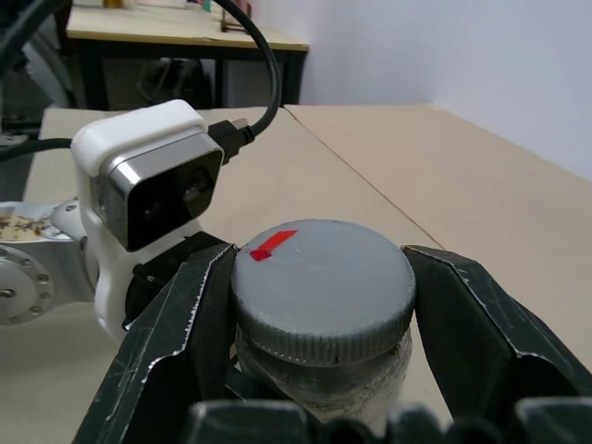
<question>For this image, determine the depth of the grey ribbed lid at (325, 287).
a) 87 mm
b) 162 mm</question>
<answer>a)</answer>
<question>Give me the range from the camera to the spot at (434, 365).
a) 86 mm
b) 41 mm</question>
<answer>a)</answer>
<question>Compare the depth of the spot at (562, 415) and the spot at (449, 262). Which is farther?
a) the spot at (449, 262)
b) the spot at (562, 415)</question>
<answer>a)</answer>
<question>Depth to the spot at (393, 351), please.
a) 85 mm
b) 135 mm</question>
<answer>a)</answer>
<question>Depth to the spot at (338, 186), please.
a) 117 mm
b) 232 mm
c) 459 mm</question>
<answer>c)</answer>
